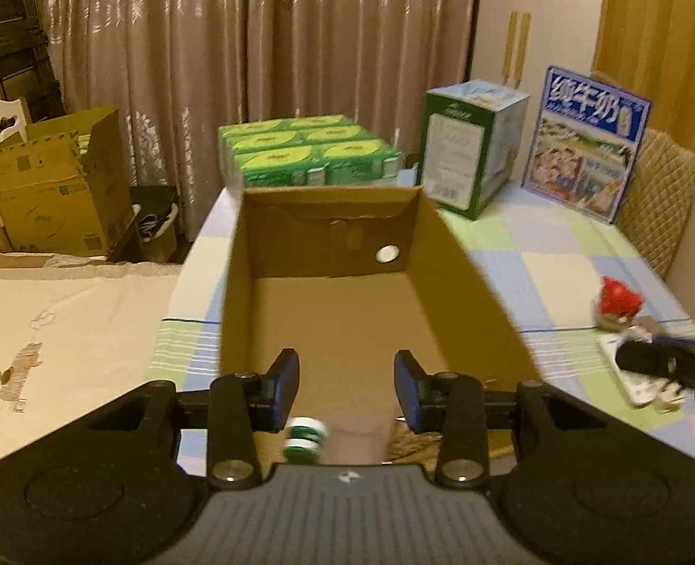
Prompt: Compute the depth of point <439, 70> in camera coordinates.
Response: About 141.9 cm

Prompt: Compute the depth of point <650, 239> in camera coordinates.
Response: About 83.5 cm

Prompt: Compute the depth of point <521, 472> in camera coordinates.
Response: About 5.7 cm

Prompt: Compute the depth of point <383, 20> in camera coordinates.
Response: About 124.5 cm

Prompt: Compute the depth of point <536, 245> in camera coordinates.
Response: About 61.6 cm

